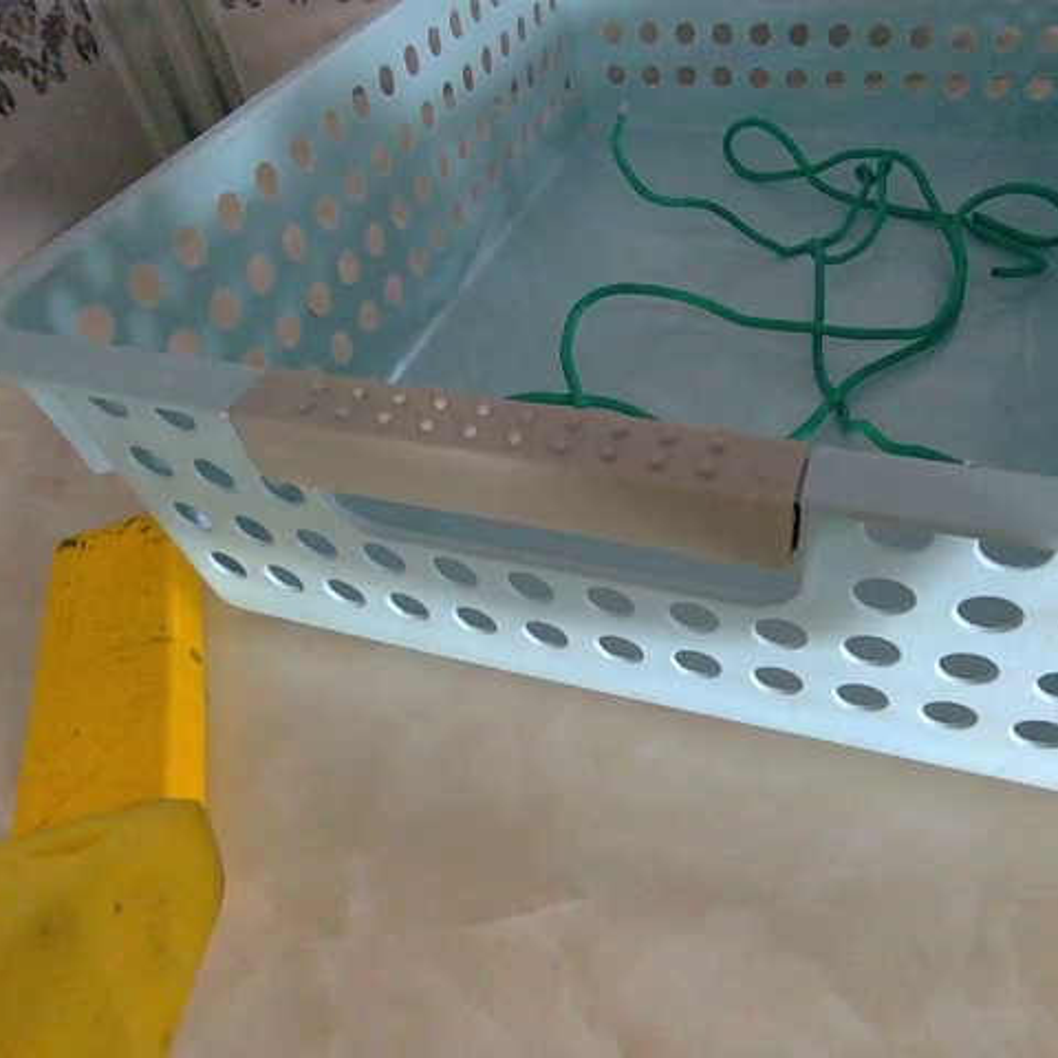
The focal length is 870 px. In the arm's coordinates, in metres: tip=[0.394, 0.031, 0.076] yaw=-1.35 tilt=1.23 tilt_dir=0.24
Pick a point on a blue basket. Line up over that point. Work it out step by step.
Blue basket: at (611, 642)
Where the gripper would land: (662, 1025)
Offset right in the image ≈ -0.008 m
Offset up in the image ≈ 0.057 m
Image right, in the arm's axes = (cos(yaw), sin(yaw)) = (cos(-1.35), sin(-1.35)) = (0.219, -0.976)
Image up, in the arm's axes = (-sin(yaw), cos(yaw)) = (0.976, 0.219)
Move = offset right · image right + offset up · image up = -0.008 · (0.219, -0.976) + 0.057 · (0.976, 0.219) = (0.054, 0.020) m
Target = tip + move = (0.394, 0.031) + (0.054, 0.020) = (0.448, 0.051) m
Distance to move = √(0.054² + 0.020²) = 0.058 m
Lined up before the move (within 0.02 m)? 0.058 ≥ 0.02, so no
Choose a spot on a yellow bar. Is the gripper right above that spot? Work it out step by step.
Yellow bar: at (113, 662)
Where the gripper would land: (662, 1025)
Offset right in the image ≈ -0.114 m
Offset up in the image ≈ 0.064 m
Image right, in the arm's axes = (cos(yaw), sin(yaw)) = (cos(-1.35), sin(-1.35)) = (0.219, -0.976)
Image up, in the arm's axes = (-sin(yaw), cos(yaw)) = (0.976, 0.219)
Move = offset right · image right + offset up · image up = -0.114 · (0.219, -0.976) + 0.064 · (0.976, 0.219) = (0.037, 0.125) m
Target = tip + move = (0.394, 0.031) + (0.037, 0.125) = (0.431, 0.156) m
Distance to move = √(0.037² + 0.125²) = 0.130 m
Lined up (within 0.02 m)? 0.130 ≥ 0.02, so no
